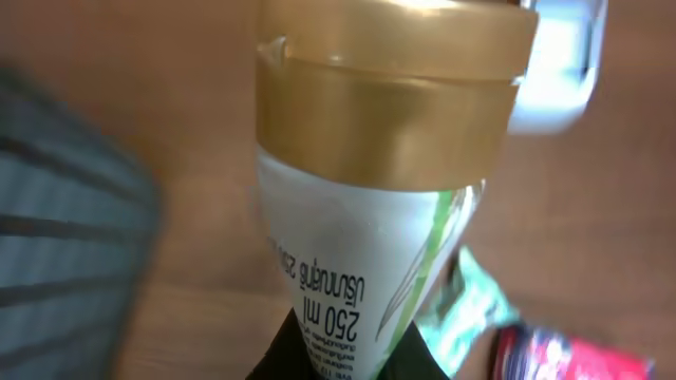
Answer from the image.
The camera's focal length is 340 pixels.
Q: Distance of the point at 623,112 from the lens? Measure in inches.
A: about 17.4in
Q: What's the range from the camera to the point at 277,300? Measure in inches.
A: about 14.6in
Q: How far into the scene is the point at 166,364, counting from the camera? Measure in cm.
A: about 35.2cm
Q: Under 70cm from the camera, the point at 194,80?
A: yes
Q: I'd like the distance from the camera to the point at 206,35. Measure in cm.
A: about 43.6cm
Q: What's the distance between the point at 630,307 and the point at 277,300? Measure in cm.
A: about 40.0cm
